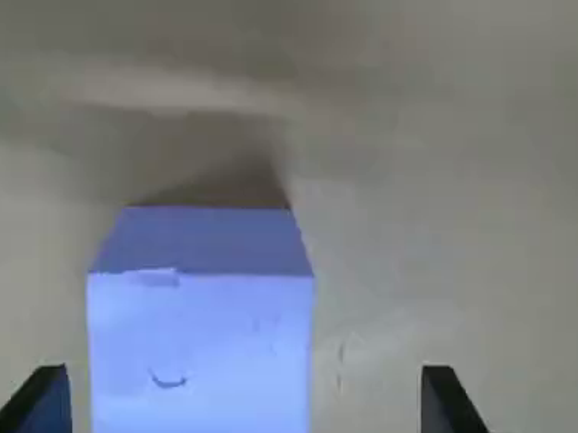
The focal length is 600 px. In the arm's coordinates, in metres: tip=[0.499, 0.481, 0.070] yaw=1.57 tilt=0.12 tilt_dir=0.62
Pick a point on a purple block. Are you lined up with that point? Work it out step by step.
Purple block: at (200, 294)
Spot straight below the gripper: (250, 370)
Offset right in the image ≈ -0.012 m
Offset up in the image ≈ 0.024 m
Image right, in the arm's axes = (cos(yaw), sin(yaw)) = (cos(1.57), sin(1.57)) = (0.001, 1.000)
Image up, in the arm's axes = (-sin(yaw), cos(yaw)) = (-1.000, 0.001)
Move = offset right · image right + offset up · image up = -0.012 · (0.001, 1.000) + 0.024 · (-1.000, 0.001) = (-0.024, -0.012) m
Goal = tip + move = (0.499, 0.481) + (-0.024, -0.012) = (0.475, 0.469) m
Distance to move = √((-0.024)² + (-0.012)²) = 0.027 m
Lined up (within 0.02 m)? 0.027 ≥ 0.02, so no
